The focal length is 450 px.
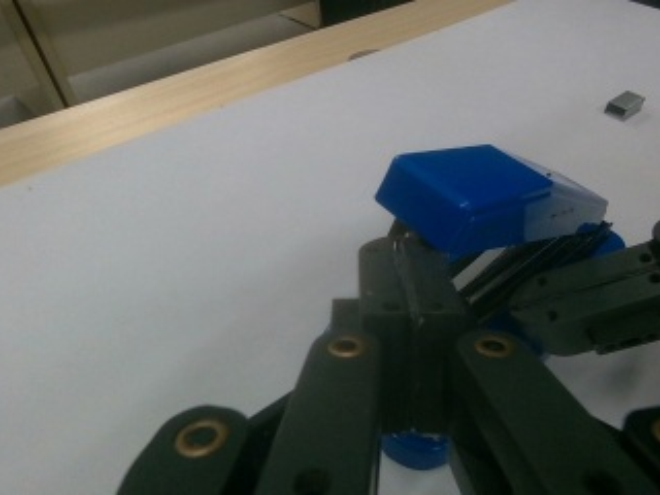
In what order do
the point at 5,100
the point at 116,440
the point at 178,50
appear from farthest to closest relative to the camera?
1. the point at 178,50
2. the point at 5,100
3. the point at 116,440

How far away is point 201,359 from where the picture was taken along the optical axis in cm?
16.1

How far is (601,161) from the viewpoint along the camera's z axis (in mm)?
238

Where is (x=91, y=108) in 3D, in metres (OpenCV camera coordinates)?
(-0.167, -0.098, 0.320)

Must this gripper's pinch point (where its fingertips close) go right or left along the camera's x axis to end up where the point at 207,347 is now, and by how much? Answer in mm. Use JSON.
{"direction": "left", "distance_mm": 59}

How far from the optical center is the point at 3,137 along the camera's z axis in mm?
297

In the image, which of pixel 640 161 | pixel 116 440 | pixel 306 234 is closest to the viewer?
pixel 116 440

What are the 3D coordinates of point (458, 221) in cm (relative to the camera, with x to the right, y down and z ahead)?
(2.5, -0.5, 8.7)

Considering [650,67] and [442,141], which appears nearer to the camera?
[442,141]

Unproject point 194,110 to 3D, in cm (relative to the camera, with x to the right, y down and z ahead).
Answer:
(-9.5, -9.7, 32.0)

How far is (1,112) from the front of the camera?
45.41 inches

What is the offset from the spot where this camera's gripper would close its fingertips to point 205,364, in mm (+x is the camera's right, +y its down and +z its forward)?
(-59, 33, 47)

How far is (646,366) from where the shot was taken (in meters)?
0.15

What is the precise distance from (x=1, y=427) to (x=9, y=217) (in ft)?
0.35

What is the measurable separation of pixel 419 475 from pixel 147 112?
289 mm

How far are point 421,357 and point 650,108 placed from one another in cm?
30.4

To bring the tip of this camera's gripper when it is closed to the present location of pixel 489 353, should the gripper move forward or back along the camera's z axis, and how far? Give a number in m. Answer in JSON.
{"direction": "back", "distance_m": 0.059}

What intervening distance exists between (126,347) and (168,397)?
0.03 metres

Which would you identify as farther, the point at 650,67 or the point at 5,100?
the point at 5,100

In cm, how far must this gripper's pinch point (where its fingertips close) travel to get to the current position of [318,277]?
7.5

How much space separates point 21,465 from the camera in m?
0.14

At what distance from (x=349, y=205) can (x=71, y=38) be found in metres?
1.28

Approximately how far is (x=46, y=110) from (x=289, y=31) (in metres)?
0.81

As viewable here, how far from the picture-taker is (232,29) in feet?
4.75

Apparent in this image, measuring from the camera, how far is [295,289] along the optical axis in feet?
0.59

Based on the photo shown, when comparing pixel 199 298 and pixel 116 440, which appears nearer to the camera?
pixel 116 440

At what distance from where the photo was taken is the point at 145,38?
4.245 ft
